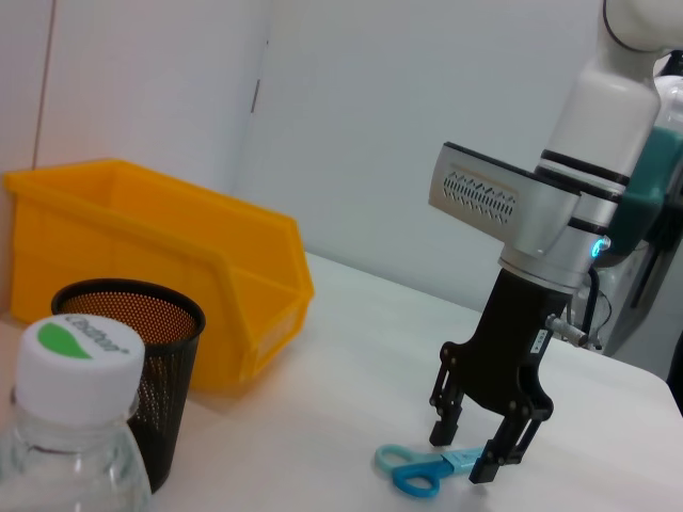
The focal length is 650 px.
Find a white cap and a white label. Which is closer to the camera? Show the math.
White cap: pixel (79, 365), depth ≈ 16.7 cm
White label: pixel (541, 335), depth ≈ 41.6 cm
Comparison: 16.7 < 41.6
Closer to the camera: white cap
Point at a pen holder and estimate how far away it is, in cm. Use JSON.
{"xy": [162, 315], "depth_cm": 40.6}
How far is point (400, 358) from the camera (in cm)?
64.9
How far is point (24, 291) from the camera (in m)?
0.511
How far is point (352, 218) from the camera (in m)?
0.889
